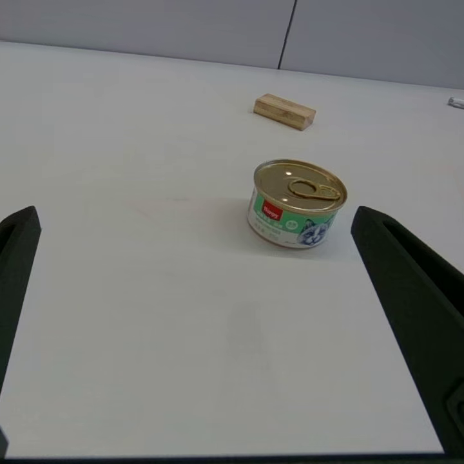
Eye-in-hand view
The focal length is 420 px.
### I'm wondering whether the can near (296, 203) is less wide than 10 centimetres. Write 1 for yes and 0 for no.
1

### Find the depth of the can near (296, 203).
Looks like 288 millimetres.

